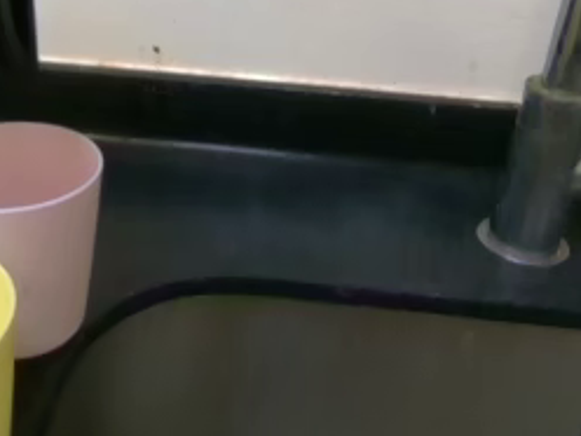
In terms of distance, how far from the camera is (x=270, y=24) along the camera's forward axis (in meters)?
0.472

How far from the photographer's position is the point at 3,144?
0.316m

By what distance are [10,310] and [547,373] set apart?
0.273 meters

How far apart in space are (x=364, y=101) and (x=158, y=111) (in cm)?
13.2

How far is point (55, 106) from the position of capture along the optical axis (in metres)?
0.490

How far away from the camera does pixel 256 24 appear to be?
1.549ft

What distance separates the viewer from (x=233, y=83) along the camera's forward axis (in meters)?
0.481

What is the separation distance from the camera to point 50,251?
292 millimetres

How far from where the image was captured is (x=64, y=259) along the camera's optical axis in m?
0.300

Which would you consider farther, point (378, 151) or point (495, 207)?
point (378, 151)

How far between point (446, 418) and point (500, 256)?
0.088 metres

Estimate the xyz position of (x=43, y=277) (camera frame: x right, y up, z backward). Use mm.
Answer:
(-97, -24, -297)

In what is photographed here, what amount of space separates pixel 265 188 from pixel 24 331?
0.188 metres

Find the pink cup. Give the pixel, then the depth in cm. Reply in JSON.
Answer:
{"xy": [12, 219], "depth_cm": 27.4}

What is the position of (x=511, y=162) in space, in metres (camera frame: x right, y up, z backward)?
(0.113, 0.029, -0.411)

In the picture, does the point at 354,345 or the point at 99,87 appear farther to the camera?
the point at 99,87

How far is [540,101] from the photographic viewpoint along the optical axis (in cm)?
38.5

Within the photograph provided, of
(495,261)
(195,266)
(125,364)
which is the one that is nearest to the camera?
(125,364)
